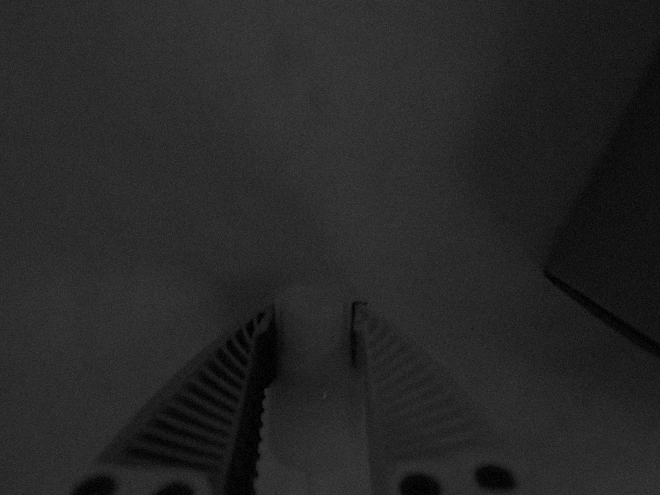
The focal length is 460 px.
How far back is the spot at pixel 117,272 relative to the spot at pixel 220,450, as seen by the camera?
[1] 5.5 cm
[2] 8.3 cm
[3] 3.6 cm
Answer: [1]
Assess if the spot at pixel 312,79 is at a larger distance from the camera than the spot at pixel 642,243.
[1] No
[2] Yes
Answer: [2]
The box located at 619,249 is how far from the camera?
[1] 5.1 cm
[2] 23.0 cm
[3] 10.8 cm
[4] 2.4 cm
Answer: [3]
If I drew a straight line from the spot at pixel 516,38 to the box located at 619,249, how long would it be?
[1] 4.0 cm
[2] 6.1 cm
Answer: [2]
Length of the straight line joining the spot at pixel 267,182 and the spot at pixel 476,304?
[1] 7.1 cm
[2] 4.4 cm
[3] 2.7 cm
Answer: [1]
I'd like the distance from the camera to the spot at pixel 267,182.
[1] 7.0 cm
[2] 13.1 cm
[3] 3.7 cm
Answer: [2]
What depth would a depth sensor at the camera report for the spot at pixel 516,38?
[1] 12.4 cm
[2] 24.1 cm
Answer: [1]
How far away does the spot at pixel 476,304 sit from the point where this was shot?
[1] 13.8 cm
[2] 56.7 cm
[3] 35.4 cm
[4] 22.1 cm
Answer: [1]
